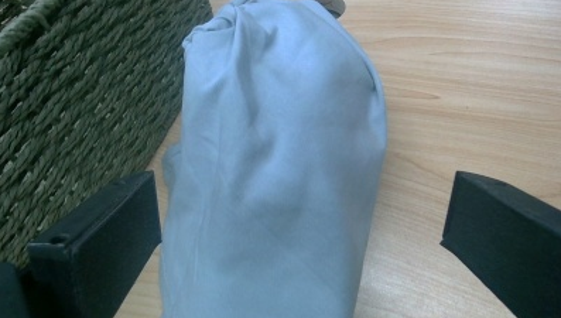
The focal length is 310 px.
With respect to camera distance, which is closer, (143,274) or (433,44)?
(143,274)

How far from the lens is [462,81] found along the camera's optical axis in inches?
9.39

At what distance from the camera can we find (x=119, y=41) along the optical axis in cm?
17.7

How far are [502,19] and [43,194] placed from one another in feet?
1.189

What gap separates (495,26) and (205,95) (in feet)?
0.880

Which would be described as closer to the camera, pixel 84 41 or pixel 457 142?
pixel 84 41

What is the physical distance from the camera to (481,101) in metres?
0.227

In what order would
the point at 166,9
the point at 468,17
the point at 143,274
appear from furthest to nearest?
the point at 468,17
the point at 166,9
the point at 143,274

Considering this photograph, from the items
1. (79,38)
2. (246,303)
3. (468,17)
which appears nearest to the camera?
(246,303)

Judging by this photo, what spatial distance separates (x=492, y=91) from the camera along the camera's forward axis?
0.757 ft

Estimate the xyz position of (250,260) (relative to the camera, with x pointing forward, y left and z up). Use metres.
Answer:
(0.126, 0.012, -0.042)

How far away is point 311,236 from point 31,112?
5.52 inches

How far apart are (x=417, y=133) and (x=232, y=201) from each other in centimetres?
15.3

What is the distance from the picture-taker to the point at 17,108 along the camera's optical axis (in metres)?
0.132

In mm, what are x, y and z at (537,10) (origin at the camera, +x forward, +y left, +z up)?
(271, -222, 128)

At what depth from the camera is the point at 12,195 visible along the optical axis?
0.137 meters

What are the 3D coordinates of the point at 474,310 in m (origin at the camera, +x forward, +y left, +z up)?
(0.160, -0.100, -0.079)

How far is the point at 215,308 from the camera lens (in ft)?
0.415

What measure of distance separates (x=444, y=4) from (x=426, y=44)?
2.34 inches

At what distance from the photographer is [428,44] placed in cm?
26.3

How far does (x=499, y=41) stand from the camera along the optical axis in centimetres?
25.6

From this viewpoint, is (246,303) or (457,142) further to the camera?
(457,142)

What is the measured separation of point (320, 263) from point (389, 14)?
0.842 feet
